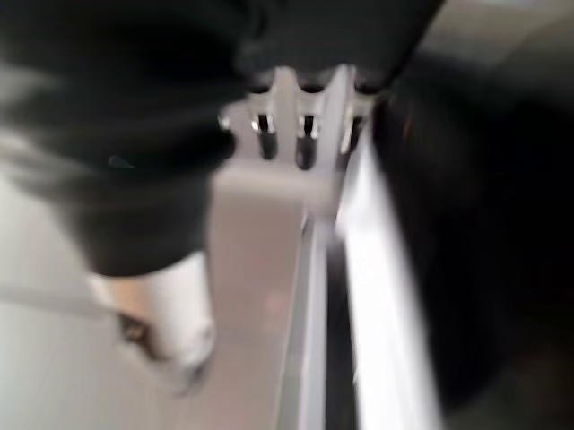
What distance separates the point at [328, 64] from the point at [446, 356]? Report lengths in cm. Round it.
Approximately 9 cm

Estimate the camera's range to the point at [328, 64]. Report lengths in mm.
Approximately 64 mm

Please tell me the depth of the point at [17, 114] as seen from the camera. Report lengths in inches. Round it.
Approximately 2 in

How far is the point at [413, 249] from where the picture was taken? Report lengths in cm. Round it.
Approximately 12 cm

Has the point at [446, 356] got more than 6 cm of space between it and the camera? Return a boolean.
True

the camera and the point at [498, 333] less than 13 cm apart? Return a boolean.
True

